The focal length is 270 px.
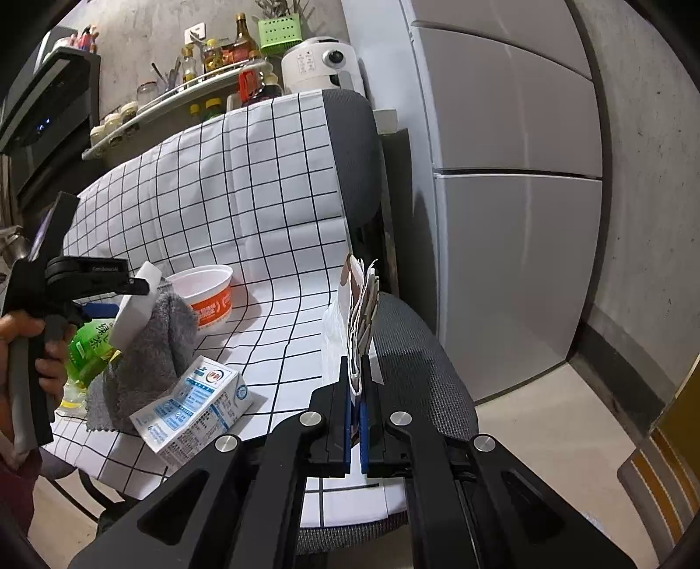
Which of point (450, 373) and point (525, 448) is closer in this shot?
point (450, 373)

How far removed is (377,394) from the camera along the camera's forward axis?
9.5 centimetres

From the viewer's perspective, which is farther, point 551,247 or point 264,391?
point 551,247

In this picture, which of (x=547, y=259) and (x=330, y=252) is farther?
(x=547, y=259)

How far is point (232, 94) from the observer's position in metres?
0.597

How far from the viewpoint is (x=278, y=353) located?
0.297 m

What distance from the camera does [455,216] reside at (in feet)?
1.336

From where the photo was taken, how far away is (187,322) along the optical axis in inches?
10.07

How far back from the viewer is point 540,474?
1.408 feet

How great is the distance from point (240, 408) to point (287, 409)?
1.73 inches

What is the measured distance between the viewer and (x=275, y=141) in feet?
1.227

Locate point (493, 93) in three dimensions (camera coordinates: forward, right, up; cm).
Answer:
(30.9, 23.6, 34.3)

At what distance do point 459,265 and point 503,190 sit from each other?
16.1 cm

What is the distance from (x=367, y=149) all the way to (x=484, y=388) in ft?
2.110

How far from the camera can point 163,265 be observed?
405mm

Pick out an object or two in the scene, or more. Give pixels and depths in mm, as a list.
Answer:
- folded plastic bag (357, 315): 123 mm
- grey cloth (148, 355): 216 mm
- chair (406, 355): 255 mm

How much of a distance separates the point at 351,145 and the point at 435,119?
0.139 m

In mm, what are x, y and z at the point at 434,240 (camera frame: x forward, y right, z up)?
(502, 158, 111)
